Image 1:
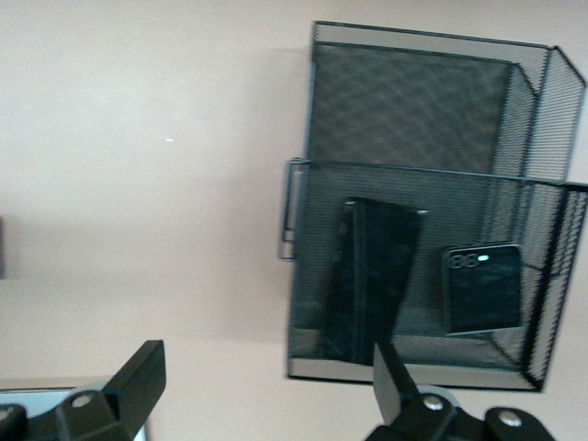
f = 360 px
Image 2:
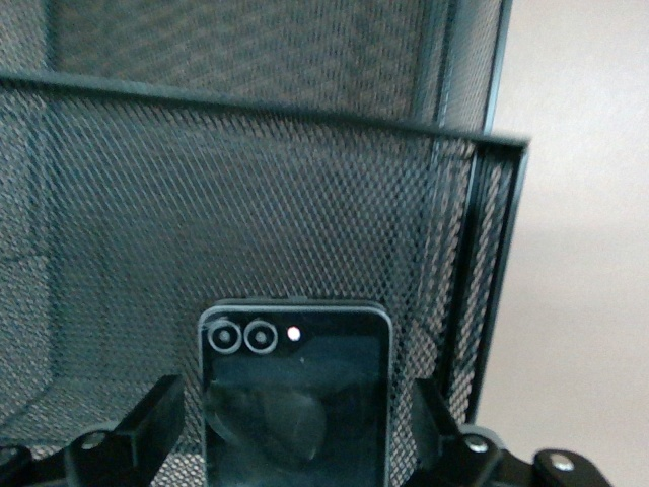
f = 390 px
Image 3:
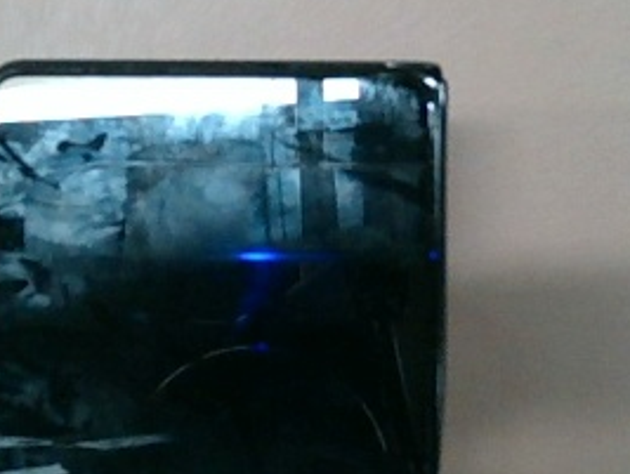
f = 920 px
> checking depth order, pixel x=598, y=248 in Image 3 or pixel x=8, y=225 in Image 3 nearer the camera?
From the camera's viewpoint, the closer of pixel x=598, y=248 in Image 3 and pixel x=8, y=225 in Image 3 is pixel x=8, y=225 in Image 3.
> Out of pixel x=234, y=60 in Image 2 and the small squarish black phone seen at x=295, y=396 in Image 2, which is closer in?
Weighing pixel x=234, y=60 in Image 2 against the small squarish black phone seen at x=295, y=396 in Image 2 for camera distance, the nearer is the small squarish black phone seen at x=295, y=396 in Image 2.
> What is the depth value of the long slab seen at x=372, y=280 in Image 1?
Relative to the camera, the long slab seen at x=372, y=280 in Image 1 sits at a depth of 322 mm.
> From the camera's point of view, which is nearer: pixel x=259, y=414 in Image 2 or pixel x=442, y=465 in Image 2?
Between pixel x=259, y=414 in Image 2 and pixel x=442, y=465 in Image 2, the one more in the foreground is pixel x=442, y=465 in Image 2.
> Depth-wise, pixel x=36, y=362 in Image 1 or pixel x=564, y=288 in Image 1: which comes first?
Of pixel x=36, y=362 in Image 1 and pixel x=564, y=288 in Image 1, the shallower in depth is pixel x=564, y=288 in Image 1.
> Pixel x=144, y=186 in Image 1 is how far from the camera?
The distance between the lens and pixel x=144, y=186 in Image 1 is 440 mm.
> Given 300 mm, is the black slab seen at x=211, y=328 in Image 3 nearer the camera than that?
Yes.
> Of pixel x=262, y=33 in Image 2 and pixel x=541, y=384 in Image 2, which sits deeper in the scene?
Of pixel x=262, y=33 in Image 2 and pixel x=541, y=384 in Image 2, the more distant from the viewpoint is pixel x=541, y=384 in Image 2.
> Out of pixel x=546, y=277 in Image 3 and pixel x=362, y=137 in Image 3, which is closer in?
Of pixel x=546, y=277 in Image 3 and pixel x=362, y=137 in Image 3, nearest the camera position is pixel x=362, y=137 in Image 3.
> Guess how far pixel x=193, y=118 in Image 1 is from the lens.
Seen from the camera, pixel x=193, y=118 in Image 1 lies at a depth of 426 mm.
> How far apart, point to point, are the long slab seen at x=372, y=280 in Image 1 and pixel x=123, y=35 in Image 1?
Between the long slab seen at x=372, y=280 in Image 1 and pixel x=123, y=35 in Image 1, the distance is 390 mm.
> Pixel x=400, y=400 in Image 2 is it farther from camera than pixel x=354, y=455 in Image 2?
Yes.
